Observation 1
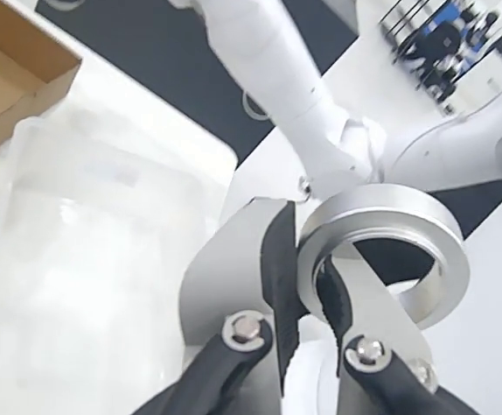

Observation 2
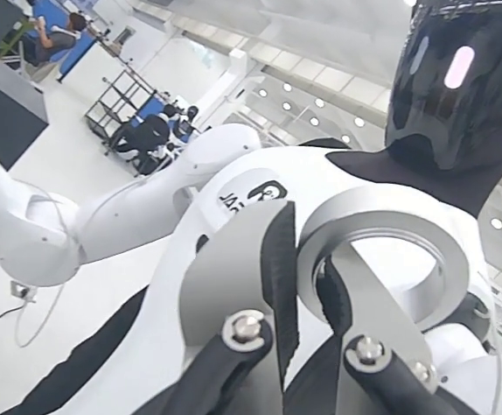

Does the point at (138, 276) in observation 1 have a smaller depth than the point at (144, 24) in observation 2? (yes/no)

yes

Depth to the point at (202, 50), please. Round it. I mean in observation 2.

roughly 7.0m

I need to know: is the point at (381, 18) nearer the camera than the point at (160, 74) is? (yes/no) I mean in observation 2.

yes

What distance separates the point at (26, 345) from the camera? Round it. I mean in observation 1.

roughly 0.4m

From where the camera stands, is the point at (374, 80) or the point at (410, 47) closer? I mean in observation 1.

the point at (374, 80)

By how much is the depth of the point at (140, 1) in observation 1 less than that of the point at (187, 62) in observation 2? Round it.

5.7m

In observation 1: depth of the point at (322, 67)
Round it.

roughly 1.2m

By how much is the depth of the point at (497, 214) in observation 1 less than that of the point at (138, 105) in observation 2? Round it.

5.9m

